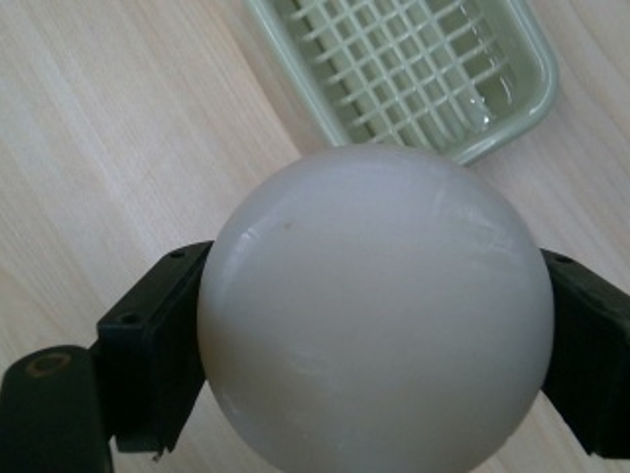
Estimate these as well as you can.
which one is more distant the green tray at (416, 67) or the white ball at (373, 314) The green tray
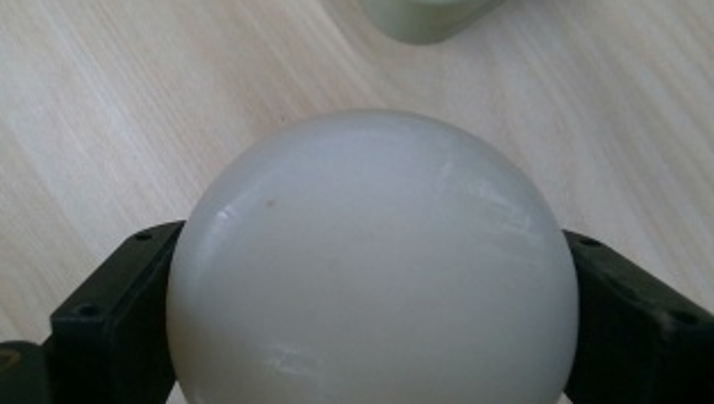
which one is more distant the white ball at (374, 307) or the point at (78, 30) The point at (78, 30)
